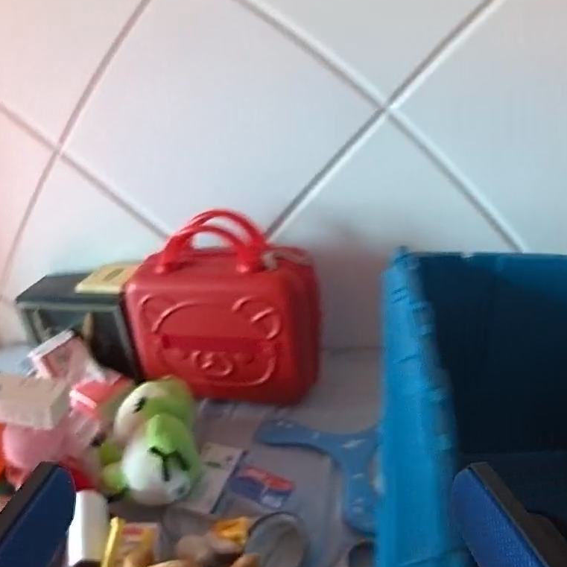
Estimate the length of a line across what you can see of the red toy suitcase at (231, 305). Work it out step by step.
True size: about 30.4 cm
Edge pixels: (124, 295), (320, 314)
Size in the image = sqrt((320 - 124)^2 + (314 - 295)^2) = 197 px
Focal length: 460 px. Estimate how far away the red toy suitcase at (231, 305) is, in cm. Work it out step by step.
Distance = focal length * true size / size in the image = 460 * 30.4 / 197 = 71.0 cm
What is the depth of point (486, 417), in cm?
55.6
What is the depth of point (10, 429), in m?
0.523
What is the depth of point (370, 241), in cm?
75.5
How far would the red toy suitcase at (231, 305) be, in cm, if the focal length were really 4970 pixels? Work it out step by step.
Distance = focal length * true size / size in the image = 4970 * 30.4 / 197 = 766.9 cm
